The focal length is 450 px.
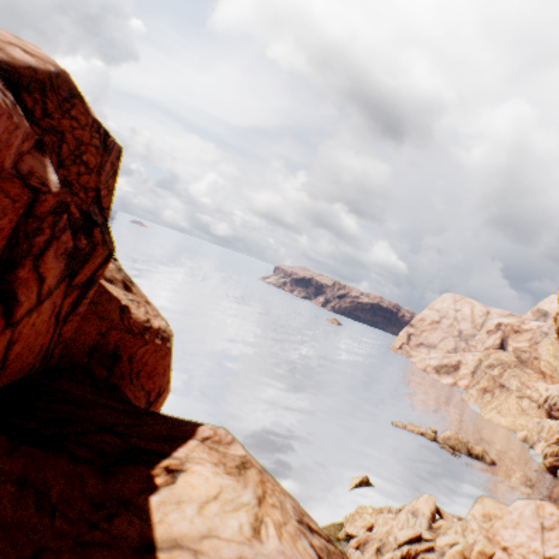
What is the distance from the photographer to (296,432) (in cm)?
6015

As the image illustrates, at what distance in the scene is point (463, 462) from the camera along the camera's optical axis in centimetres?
6925

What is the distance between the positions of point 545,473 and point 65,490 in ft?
294

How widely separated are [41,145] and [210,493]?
884 centimetres

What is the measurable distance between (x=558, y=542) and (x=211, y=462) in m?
28.9

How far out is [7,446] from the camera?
31.2 feet

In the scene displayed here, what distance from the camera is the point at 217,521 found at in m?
9.40

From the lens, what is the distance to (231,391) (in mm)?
67585

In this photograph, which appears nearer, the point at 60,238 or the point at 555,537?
the point at 60,238

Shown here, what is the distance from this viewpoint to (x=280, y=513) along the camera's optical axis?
1051 centimetres

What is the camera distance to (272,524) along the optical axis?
9.70 metres

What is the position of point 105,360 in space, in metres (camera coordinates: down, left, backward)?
(2.84, 6.25, -18.59)

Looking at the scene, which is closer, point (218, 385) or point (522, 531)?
point (522, 531)

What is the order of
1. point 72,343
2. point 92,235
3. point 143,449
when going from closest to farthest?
point 143,449
point 92,235
point 72,343

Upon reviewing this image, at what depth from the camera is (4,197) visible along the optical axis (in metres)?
9.31

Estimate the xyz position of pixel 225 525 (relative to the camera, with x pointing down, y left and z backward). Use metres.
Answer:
(4.53, 0.88, -9.34)

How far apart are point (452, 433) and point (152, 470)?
74047mm

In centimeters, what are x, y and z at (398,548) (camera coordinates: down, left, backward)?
(1878, -877, -3352)

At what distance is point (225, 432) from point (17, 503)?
4963 millimetres

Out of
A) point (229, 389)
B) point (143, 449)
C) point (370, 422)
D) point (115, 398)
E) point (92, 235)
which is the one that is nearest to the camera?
point (143, 449)

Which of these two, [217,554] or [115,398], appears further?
[115,398]

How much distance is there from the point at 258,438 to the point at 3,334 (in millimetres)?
48060

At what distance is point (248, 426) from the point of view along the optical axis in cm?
5724
